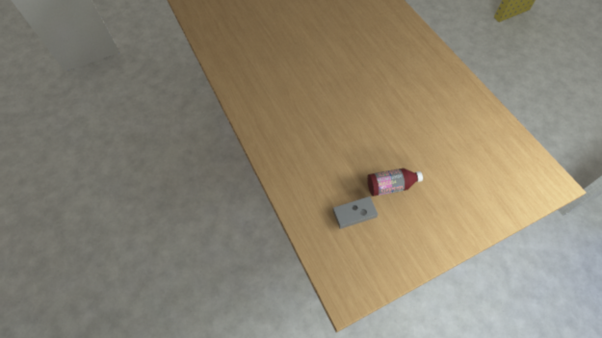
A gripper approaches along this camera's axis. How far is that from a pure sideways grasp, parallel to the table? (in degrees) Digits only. 61
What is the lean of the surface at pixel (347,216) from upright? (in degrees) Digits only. 90
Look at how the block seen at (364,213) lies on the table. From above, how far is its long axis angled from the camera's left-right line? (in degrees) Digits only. 18
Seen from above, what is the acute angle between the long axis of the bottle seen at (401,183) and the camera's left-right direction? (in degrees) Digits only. 11
